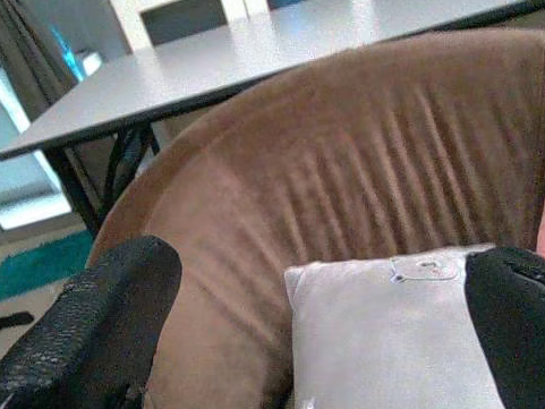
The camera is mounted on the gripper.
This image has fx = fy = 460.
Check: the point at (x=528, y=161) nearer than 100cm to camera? yes
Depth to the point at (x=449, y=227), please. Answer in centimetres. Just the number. 64.1
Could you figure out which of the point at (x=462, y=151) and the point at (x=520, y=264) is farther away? point at (x=462, y=151)
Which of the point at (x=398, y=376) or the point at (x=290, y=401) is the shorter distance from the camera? point at (x=398, y=376)
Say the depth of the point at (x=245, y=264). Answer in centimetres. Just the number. 59.3
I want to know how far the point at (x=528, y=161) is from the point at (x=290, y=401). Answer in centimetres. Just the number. 45.3
